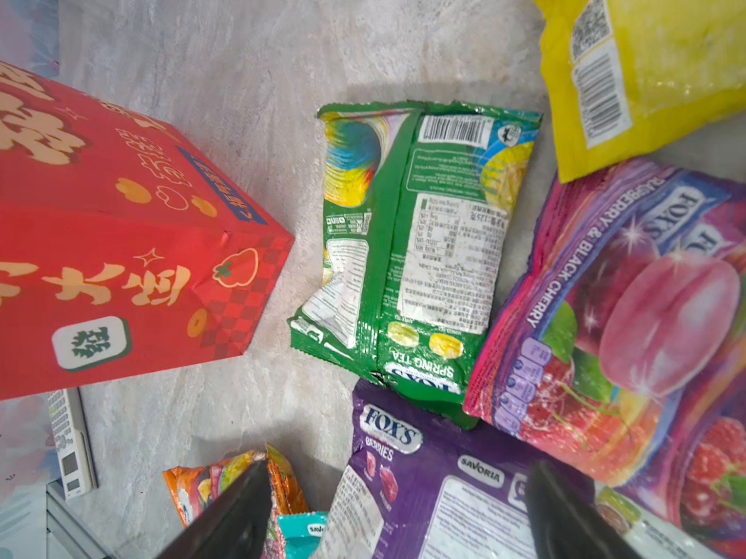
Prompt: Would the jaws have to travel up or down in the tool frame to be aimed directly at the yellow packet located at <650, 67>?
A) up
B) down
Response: A

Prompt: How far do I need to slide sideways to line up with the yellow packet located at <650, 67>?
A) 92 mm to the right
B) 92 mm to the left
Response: A

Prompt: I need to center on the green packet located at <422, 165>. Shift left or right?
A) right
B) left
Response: A

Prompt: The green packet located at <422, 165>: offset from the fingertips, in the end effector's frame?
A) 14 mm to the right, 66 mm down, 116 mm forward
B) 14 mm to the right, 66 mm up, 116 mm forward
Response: B

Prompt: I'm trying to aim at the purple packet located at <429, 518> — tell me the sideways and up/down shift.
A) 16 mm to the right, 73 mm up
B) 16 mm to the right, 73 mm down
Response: B

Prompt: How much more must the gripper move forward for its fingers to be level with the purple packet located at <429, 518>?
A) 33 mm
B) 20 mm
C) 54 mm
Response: A

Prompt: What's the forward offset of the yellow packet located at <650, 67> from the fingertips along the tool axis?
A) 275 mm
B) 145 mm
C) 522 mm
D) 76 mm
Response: D

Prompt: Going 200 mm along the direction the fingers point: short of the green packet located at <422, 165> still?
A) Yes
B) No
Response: B

